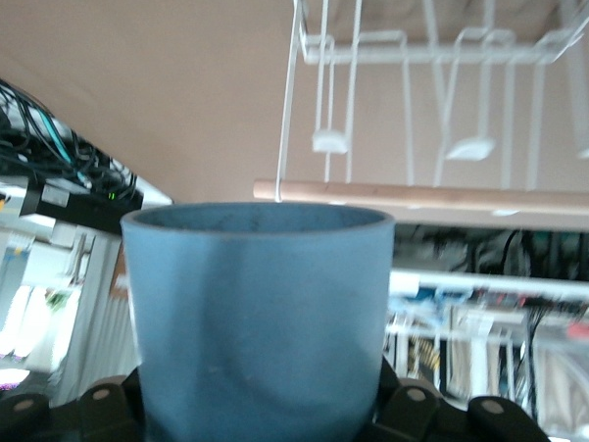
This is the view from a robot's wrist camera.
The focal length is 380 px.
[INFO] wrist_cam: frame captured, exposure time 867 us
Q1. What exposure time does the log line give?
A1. The log gives an exposure time of 867 us.

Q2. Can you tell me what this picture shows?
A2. A blue cup sits close to the camera between dark gripper fingers, with a white wire rack and a wooden rod behind it and a cluttered room with cables in the background.

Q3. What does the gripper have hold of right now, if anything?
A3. The gripper appears to be holding a blue cup.

Q4. Which sits in front relative to the camera, the rod at pixel column 437, row 195 or the cup at pixel column 258, row 323?
A4. The cup

